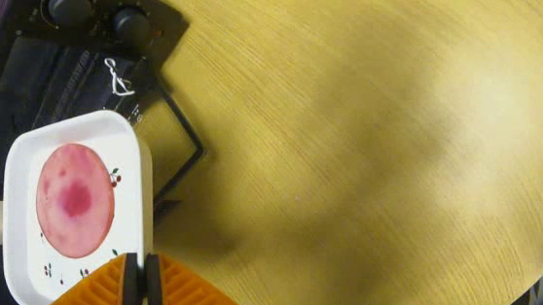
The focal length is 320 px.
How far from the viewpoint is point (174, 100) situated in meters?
0.33

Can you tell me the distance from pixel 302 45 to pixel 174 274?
8.84 inches

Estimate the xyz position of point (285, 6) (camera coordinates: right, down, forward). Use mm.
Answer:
(23, -149, 266)

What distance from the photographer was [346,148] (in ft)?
0.81

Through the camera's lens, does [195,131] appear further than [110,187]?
Yes

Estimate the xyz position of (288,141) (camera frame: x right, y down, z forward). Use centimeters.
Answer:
(1.5, -1.0, 27.1)

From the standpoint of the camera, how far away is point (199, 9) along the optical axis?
31.2 centimetres

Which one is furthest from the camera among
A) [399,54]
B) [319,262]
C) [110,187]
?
[319,262]

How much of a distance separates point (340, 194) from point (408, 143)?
70 mm

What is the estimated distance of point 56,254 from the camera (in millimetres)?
168

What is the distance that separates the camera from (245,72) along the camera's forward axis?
0.29 m

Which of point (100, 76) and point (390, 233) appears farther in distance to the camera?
point (100, 76)

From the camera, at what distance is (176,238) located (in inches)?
12.89

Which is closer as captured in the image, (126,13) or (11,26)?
(11,26)

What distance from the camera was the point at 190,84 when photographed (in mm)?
320

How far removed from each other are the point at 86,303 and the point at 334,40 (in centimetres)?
25.9

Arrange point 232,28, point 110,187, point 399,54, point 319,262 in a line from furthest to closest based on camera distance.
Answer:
1. point 232,28
2. point 319,262
3. point 399,54
4. point 110,187

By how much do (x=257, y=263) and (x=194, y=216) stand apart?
89mm

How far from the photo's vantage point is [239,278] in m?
0.29

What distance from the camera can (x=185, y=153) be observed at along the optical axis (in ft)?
1.05

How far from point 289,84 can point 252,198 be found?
4.68 inches

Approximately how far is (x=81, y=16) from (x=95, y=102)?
134 millimetres

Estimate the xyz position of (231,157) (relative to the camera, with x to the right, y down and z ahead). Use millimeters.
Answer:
(-37, 6, 298)
